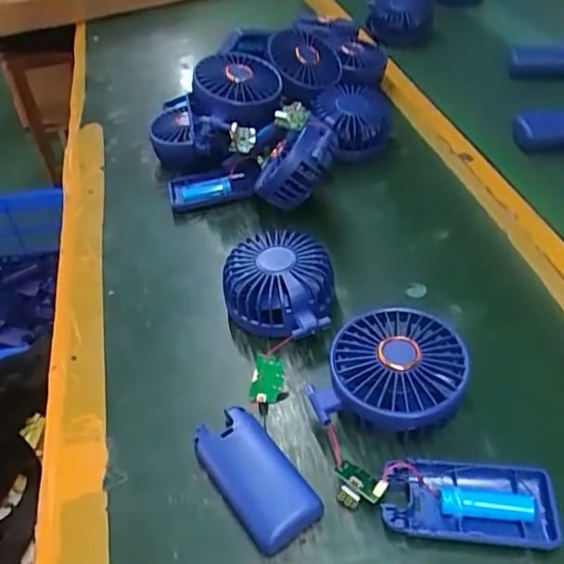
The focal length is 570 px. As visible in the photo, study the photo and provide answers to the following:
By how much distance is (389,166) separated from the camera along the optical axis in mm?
600

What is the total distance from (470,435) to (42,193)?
44.73 inches

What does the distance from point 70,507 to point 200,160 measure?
1.188 ft

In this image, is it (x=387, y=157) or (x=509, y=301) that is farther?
(x=387, y=157)

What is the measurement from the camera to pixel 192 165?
1.968 ft

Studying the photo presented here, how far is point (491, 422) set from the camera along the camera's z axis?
37.9cm

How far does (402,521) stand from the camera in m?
0.321

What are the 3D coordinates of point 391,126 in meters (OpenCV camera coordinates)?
(0.120, -0.170, 0.623)

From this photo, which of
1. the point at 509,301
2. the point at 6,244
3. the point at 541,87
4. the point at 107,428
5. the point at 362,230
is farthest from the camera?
the point at 6,244

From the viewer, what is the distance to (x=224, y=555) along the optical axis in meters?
0.326

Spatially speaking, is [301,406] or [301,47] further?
[301,47]

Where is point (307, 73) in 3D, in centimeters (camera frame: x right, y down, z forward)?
(2.9, -23.4, 64.0)

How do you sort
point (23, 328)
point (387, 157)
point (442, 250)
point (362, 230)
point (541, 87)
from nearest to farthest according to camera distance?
1. point (442, 250)
2. point (362, 230)
3. point (387, 157)
4. point (541, 87)
5. point (23, 328)

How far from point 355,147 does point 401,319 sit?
264 millimetres

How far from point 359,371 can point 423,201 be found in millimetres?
238

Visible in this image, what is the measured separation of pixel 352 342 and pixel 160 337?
0.163 meters

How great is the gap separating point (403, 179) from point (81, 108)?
1.547ft

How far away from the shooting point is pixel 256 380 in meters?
0.398

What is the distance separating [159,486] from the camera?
363 millimetres

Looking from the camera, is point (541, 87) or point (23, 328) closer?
point (541, 87)

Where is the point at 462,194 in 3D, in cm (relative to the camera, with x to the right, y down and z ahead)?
(16.8, -8.1, 53.0)

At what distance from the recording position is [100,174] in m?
0.657

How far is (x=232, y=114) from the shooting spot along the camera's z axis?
56.2cm
